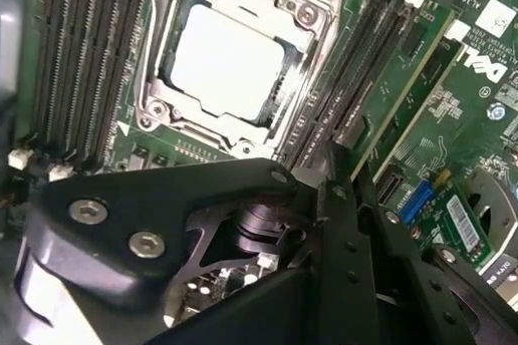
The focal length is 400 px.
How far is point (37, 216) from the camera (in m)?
0.07
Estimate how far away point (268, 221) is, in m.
0.11
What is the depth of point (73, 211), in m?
0.07
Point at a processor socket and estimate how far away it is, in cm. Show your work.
Location: (239, 40)
Edges: (148, 36), (316, 74)
Size in the image = √((316 - 148)² + (74 - 36)²) = 172 px
Real size ≈ 7.6 cm
Distance = focal length · real size / size in the image = 400 · 7.6 / 172 = 17.7 cm
